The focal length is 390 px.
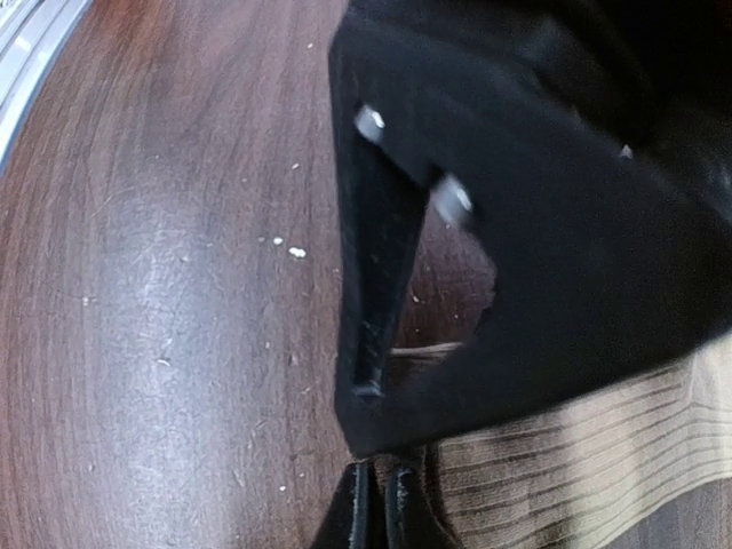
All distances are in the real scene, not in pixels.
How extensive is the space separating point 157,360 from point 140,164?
0.070m

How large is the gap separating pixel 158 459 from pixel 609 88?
0.120m

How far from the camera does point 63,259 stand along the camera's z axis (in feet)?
0.327

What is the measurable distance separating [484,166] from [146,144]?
133mm

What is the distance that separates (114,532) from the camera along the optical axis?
0.075m

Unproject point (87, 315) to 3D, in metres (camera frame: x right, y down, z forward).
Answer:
(-0.086, 0.013, 0.096)

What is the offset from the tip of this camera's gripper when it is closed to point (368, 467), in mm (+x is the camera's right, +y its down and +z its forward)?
(-2, -6, -4)

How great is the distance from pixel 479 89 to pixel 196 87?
14.3cm

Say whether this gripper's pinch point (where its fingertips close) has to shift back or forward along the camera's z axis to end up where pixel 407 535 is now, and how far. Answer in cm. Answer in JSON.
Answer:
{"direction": "back", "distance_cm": 3.2}

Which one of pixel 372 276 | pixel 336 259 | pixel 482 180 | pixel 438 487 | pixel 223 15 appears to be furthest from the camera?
pixel 223 15

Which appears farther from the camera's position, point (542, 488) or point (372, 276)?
point (542, 488)

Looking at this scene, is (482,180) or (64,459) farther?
(64,459)

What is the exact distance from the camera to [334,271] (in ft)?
0.381

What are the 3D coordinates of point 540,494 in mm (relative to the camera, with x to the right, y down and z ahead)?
(52, 69, 98)

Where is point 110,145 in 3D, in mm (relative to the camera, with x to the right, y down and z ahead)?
(-98, -47, 117)

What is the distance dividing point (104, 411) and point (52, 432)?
0.021m

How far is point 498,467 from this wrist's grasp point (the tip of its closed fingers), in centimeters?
3.6

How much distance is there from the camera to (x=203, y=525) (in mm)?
82

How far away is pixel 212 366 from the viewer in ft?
0.325

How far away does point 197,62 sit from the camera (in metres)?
0.139

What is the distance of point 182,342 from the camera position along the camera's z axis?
10.0cm

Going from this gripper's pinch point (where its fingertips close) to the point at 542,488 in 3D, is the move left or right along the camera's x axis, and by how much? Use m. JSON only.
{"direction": "right", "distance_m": 0.051}

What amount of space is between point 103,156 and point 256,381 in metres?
0.101

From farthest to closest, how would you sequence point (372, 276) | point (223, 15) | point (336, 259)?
1. point (223, 15)
2. point (336, 259)
3. point (372, 276)

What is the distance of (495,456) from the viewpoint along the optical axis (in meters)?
0.100

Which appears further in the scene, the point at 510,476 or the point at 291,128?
the point at 291,128

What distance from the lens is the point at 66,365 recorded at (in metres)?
0.089
